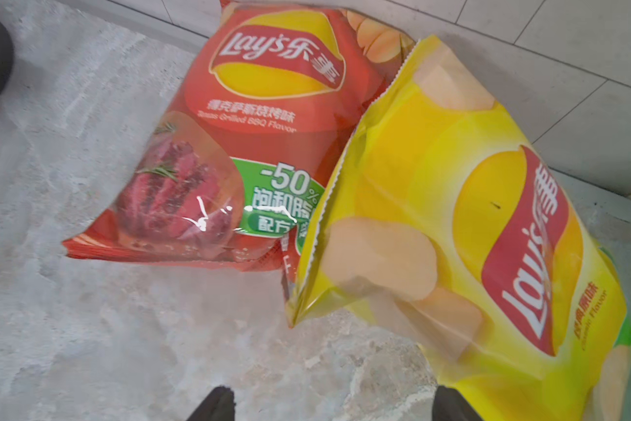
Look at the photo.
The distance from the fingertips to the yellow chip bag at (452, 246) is 70 mm.
